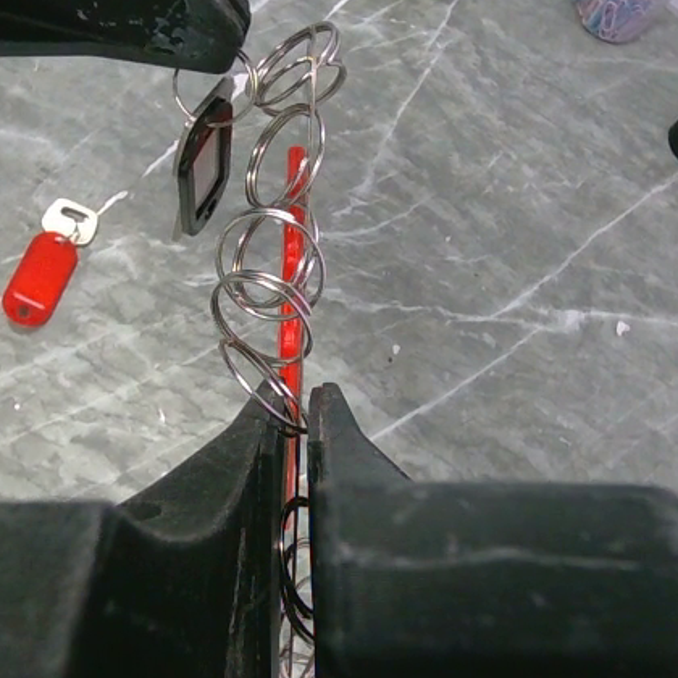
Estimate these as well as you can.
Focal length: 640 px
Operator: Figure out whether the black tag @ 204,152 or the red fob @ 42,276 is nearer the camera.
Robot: black tag
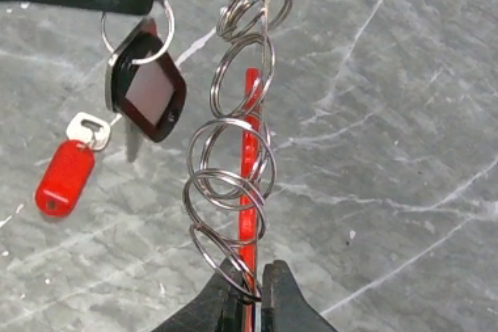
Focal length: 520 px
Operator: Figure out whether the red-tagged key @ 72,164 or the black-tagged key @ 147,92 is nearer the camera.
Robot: black-tagged key
